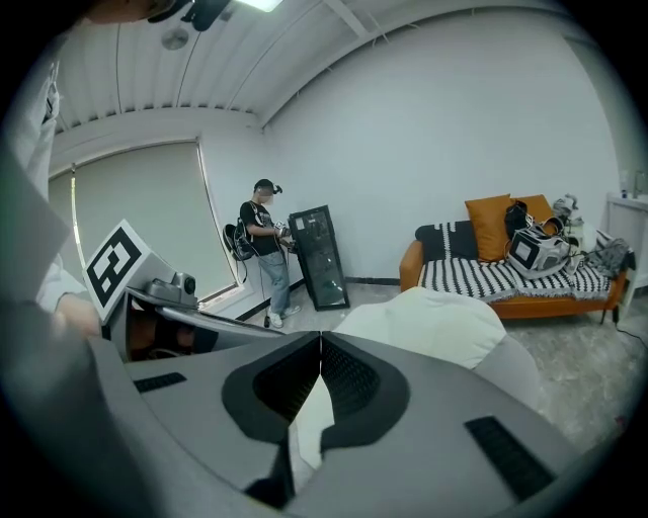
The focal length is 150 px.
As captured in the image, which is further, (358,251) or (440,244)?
(358,251)

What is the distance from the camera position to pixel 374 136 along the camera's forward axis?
1.238m

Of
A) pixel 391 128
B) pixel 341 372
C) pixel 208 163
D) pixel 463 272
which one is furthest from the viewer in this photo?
pixel 208 163

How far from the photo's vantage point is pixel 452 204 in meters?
1.046

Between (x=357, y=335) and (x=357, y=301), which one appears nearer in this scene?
(x=357, y=335)

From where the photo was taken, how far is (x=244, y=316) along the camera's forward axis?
1859 millimetres

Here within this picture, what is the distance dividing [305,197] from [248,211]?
89.4 centimetres

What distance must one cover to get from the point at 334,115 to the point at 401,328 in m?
2.081

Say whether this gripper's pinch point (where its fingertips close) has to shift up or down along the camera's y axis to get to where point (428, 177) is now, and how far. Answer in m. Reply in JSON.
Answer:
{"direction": "up", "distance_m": 0.762}

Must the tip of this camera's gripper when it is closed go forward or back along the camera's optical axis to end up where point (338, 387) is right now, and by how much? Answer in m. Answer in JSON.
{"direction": "back", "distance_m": 0.030}

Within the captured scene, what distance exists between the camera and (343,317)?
143.4 cm

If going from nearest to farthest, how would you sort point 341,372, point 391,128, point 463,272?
point 341,372 < point 463,272 < point 391,128

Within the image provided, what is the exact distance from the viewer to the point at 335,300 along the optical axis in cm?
159.0

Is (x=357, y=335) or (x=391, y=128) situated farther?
(x=391, y=128)

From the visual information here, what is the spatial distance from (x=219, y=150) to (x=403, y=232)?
2492mm

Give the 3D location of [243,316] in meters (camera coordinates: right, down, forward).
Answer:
(-1.054, 0.779, 1.850)

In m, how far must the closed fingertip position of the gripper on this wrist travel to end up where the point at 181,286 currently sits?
0.142

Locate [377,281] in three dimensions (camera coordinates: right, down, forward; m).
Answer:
(0.670, 0.290, 1.797)

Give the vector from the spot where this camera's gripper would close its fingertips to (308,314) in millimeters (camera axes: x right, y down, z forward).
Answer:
(-150, 582, 1561)

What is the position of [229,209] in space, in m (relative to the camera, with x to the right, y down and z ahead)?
(-1.189, -0.618, 1.741)

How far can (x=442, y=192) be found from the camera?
1.063 meters

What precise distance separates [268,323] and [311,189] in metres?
1.775

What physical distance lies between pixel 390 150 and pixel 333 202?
86.1 centimetres

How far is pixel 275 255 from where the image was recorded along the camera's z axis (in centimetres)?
155.6

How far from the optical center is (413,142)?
1053 millimetres

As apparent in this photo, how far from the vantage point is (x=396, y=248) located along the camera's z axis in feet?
4.999

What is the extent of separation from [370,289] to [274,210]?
1.709 m
